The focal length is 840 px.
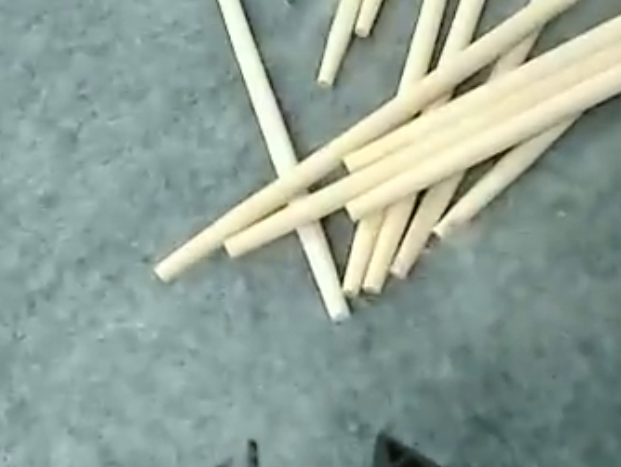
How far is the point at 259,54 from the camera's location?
18.9 centimetres

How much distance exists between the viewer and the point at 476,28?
0.174 m

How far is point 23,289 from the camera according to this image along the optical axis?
183 mm

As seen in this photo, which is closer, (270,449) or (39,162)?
(270,449)

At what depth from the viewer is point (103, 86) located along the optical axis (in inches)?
7.91

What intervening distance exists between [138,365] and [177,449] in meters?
0.020

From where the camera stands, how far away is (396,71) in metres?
0.177

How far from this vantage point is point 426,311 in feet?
0.496

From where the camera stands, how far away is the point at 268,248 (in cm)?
16.7

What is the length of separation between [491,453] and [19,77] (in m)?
0.145

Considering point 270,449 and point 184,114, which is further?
point 184,114

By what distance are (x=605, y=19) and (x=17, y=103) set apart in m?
0.134

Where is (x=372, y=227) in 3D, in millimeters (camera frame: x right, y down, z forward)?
(11, -1, 156)

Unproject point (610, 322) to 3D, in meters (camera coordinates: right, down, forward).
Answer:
(0.050, 0.015, 0.140)

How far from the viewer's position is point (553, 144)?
0.157 m

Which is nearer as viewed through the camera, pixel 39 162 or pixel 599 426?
pixel 599 426

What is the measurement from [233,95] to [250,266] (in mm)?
42

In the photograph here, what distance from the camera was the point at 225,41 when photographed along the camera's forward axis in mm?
195

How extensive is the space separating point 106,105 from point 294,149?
0.050 m

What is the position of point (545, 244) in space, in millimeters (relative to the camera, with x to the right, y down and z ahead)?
(42, 2, 150)
